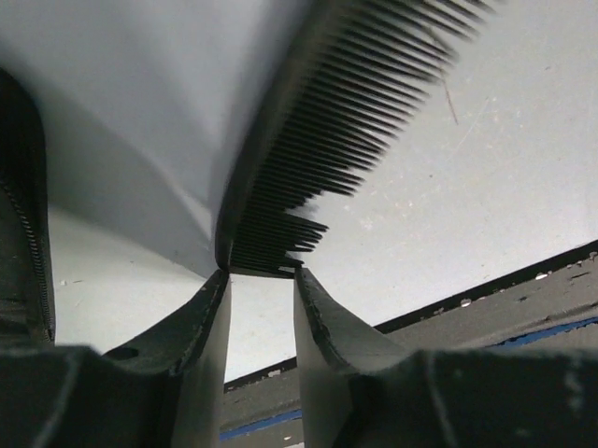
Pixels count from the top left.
Query: Which one is closer to the lens, point column 451, row 271 or point column 568, row 82, in this image?
Result: point column 568, row 82
Query: Identify the one closer to the camera: point column 327, row 241 or point column 577, row 19.
Result: point column 577, row 19
Query: Let me check the distance from point column 280, row 144 to point column 327, row 241. [cm]
Result: 4.7
Query: What's the as-the-crow-flies distance from point column 451, row 271 to point column 577, row 19 (cm)?
Result: 9.9
Query: What's the range from the camera to point column 401, row 340 (cm)?
Result: 20.7
